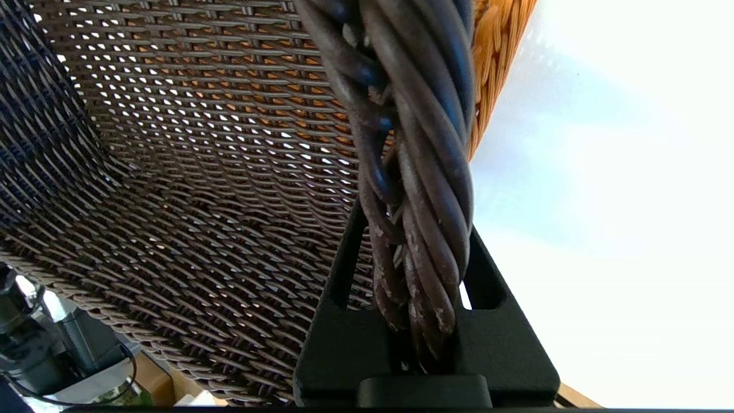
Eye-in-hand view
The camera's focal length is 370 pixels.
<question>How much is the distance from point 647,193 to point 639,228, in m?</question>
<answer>0.028 metres</answer>
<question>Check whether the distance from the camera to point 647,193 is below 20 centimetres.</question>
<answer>No</answer>
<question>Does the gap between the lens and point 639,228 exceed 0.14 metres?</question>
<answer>Yes</answer>
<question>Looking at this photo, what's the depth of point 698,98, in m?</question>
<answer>0.227 metres</answer>
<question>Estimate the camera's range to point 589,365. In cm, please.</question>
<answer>33.1 centimetres</answer>
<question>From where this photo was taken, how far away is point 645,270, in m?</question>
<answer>0.279 metres</answer>
